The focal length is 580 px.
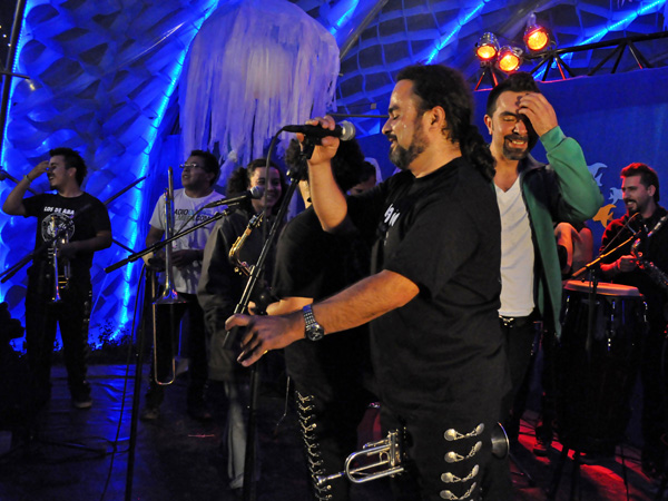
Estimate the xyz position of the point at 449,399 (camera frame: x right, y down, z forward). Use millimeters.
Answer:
(302, 389, 1512)

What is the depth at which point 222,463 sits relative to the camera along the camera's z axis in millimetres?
3428

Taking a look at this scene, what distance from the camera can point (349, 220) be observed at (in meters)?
2.01

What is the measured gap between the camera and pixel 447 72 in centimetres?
171

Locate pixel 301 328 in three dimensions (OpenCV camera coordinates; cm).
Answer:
(-8, 19, 137)

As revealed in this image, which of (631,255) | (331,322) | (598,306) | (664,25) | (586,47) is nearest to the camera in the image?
(331,322)

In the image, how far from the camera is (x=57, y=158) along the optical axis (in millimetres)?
4527

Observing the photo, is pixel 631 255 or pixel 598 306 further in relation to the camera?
pixel 631 255

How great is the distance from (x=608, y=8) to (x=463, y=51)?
2490mm

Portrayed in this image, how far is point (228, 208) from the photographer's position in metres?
2.28

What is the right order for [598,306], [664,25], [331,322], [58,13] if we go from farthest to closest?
[664,25] > [58,13] > [598,306] > [331,322]

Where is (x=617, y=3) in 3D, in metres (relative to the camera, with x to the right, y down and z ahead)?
(4.77, -4.15, 9.73)

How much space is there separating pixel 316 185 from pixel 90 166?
6.03 meters

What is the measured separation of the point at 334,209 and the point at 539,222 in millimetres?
837

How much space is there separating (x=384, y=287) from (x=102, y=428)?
11.1ft

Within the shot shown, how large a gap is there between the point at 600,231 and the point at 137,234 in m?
5.68

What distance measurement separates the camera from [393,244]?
1.56 meters

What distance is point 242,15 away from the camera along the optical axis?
17.3ft

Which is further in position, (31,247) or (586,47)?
(31,247)

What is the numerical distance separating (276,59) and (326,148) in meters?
3.85

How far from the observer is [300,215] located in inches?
83.3

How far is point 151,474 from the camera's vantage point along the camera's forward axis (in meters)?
3.25

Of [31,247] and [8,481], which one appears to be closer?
[8,481]
